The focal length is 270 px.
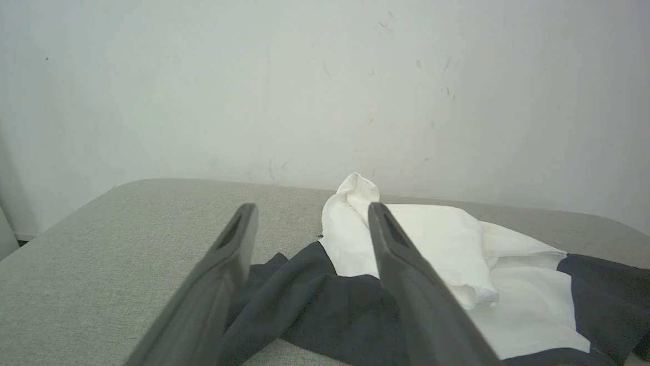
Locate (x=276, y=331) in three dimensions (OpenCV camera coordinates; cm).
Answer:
(-4.0, 12.1, 22.6)

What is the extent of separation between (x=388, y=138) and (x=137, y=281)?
0.554 metres

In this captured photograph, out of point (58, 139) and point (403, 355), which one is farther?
point (58, 139)

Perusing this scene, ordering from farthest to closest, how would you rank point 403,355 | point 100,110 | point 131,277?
1. point 100,110
2. point 131,277
3. point 403,355

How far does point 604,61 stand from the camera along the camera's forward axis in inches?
22.88

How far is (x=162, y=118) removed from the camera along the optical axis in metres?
0.644

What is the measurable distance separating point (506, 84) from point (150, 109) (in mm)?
828

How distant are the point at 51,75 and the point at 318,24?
2.091 feet

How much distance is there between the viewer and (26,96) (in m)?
0.619

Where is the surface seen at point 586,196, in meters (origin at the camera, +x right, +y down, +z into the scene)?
(0.712, 0.037, 0.726)

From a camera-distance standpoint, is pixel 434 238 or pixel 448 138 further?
pixel 448 138

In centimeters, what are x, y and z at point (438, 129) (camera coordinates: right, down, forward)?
(26.9, -12.8, 65.0)

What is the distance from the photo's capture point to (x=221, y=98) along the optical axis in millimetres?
625

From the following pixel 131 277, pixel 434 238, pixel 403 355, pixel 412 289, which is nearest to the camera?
pixel 412 289

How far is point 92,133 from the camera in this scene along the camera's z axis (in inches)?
26.02

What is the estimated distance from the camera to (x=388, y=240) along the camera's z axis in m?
0.086

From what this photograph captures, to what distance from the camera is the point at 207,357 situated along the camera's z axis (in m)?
0.063

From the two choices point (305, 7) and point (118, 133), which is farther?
point (118, 133)

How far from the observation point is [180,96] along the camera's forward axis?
622 millimetres

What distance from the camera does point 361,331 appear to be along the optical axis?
25.2 centimetres

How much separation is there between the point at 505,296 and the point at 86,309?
1.418 feet

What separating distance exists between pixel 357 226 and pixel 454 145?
0.426 meters

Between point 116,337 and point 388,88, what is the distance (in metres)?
0.606
